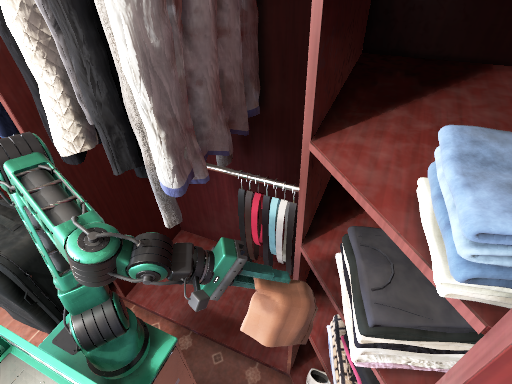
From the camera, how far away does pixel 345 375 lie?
2.615 ft

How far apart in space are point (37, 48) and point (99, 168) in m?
0.72

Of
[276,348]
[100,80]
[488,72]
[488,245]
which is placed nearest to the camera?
[488,245]

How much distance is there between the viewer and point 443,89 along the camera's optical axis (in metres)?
0.79

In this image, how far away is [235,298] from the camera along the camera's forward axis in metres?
1.83

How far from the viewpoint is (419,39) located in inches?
37.11

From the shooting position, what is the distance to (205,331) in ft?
5.53

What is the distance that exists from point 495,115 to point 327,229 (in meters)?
0.48

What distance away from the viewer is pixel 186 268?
20.79 inches

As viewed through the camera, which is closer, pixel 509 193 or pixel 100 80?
pixel 509 193

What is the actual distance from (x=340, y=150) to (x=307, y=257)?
340 mm

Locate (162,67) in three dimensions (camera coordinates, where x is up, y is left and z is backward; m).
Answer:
(0.288, 0.216, -0.708)

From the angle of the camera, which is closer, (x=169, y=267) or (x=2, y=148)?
(x=169, y=267)

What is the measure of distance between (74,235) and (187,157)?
1.492 ft

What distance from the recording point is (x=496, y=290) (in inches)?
13.05

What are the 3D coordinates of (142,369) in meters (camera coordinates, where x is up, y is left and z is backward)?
(-0.528, 0.338, -0.912)

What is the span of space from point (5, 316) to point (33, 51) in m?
1.84

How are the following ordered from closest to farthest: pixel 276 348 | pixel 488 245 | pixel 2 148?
1. pixel 488 245
2. pixel 2 148
3. pixel 276 348

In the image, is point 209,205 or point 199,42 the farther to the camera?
point 209,205

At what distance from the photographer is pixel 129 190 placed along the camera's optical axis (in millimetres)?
1672

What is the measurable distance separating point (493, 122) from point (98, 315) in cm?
103.1

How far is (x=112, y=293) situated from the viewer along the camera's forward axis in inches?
33.05

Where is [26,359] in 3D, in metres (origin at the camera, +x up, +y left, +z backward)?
(-0.482, 0.660, -0.882)
